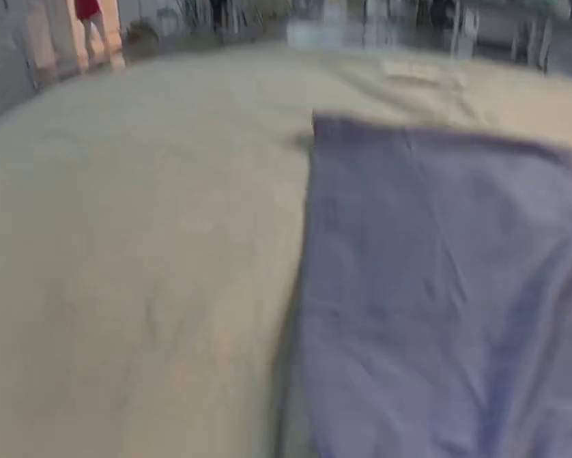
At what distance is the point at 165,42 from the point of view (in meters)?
5.389

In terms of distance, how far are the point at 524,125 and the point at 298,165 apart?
38.4 centimetres

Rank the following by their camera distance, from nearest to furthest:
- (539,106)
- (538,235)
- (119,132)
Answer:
(538,235) < (119,132) < (539,106)

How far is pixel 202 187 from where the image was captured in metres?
0.340

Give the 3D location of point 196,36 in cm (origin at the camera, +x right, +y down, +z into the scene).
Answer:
(-140.8, -290.4, 542.3)

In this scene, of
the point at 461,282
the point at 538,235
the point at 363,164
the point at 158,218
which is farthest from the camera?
the point at 363,164

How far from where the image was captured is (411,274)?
22.7cm

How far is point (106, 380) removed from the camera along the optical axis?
0.184 metres

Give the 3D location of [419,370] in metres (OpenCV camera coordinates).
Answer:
(0.065, 0.069, 0.173)

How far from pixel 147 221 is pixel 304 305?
15.9cm

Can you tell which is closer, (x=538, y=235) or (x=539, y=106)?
(x=538, y=235)

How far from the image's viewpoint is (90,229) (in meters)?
0.306

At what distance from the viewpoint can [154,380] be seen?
18.2cm

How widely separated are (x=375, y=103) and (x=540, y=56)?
15.065 feet

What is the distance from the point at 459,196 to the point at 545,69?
4622 mm

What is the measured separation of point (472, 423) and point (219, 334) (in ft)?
0.450

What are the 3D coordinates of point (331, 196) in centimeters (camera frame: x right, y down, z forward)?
(3.5, -2.6, 30.7)

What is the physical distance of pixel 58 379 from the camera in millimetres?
187

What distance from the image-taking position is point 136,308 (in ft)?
0.738

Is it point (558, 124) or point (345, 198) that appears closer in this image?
point (345, 198)

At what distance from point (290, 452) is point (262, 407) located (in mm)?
26

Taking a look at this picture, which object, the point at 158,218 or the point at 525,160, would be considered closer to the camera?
the point at 158,218

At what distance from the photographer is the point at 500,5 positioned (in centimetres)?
272.3
